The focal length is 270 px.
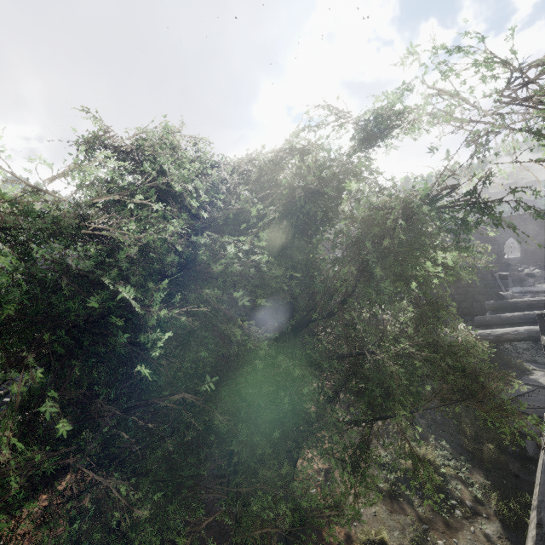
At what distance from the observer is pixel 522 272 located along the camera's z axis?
29.0 m

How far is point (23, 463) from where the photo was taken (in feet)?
3.28

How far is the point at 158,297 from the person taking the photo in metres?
1.58

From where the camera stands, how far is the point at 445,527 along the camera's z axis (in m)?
5.61

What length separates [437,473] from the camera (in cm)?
666

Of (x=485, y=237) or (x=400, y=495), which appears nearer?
(x=400, y=495)

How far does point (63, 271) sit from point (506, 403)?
441 centimetres

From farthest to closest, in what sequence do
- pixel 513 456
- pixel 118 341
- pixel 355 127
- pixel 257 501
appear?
pixel 513 456 > pixel 355 127 > pixel 257 501 > pixel 118 341

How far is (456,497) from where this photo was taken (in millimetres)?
6164

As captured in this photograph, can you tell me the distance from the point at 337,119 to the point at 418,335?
3439 mm

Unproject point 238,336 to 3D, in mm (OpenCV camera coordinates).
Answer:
(-225, 419, 1775)

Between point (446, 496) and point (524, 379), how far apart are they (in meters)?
7.26

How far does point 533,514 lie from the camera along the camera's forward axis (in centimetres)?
338

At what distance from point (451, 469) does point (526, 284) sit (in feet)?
94.2

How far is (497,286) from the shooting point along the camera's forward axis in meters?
14.9

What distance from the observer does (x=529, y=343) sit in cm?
1319

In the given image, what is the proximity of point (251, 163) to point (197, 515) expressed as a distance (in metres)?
5.86

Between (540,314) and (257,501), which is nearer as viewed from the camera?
(257,501)

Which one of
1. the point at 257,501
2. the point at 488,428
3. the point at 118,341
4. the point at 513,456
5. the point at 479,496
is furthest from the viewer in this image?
the point at 488,428

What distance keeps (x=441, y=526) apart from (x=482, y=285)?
1361cm

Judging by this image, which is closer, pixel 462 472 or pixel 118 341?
pixel 118 341

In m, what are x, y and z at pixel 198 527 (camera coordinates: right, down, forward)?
(-0.48, 1.66, 1.77)

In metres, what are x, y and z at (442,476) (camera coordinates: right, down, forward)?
(4.12, 4.95, 6.61)
